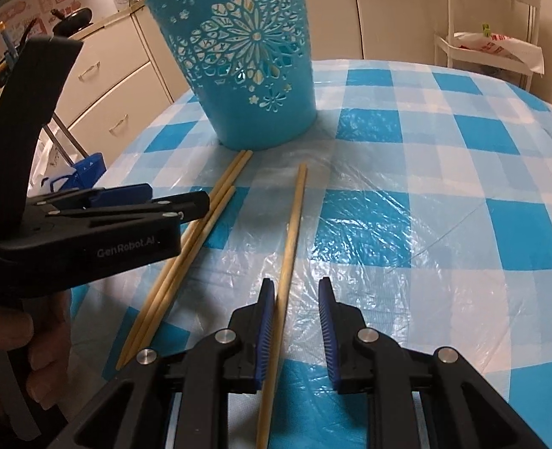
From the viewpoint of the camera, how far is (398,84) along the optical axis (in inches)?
9.64

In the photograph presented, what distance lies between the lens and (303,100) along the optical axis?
200 mm

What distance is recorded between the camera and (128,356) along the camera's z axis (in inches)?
4.90

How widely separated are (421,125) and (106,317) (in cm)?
29.6

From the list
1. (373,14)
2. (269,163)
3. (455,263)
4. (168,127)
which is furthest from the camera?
(373,14)

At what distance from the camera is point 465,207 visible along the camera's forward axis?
0.133 m

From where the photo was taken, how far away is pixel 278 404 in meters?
0.099

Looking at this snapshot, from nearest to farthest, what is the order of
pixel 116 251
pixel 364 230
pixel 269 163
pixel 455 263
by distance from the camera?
1. pixel 116 251
2. pixel 455 263
3. pixel 364 230
4. pixel 269 163

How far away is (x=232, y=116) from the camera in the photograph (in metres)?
0.193

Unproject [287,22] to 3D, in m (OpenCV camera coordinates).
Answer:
(0.004, -0.139, 0.139)

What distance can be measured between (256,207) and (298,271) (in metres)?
0.059

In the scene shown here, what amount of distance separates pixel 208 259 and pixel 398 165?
0.481 feet

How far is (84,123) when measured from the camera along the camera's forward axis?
0.886m

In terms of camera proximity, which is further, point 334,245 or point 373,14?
point 373,14

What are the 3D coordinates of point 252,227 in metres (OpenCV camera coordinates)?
(-0.015, 0.002, 0.169)

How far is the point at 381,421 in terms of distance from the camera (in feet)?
0.146

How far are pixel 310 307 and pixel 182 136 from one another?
242 mm

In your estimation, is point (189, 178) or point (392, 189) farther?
point (189, 178)

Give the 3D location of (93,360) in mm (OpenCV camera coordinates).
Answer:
(-130, 93, 130)

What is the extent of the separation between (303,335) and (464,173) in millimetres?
155

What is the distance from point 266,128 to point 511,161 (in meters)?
0.208

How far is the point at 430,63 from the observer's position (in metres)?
0.761
